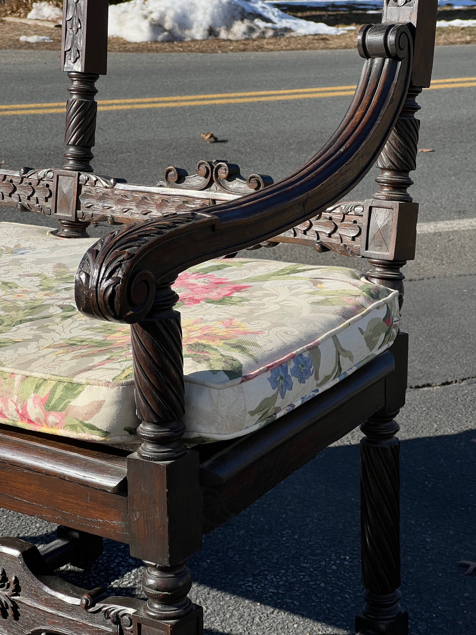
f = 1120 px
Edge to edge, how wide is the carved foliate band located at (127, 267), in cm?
9 cm.
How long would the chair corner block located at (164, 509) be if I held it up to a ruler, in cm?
13 cm.
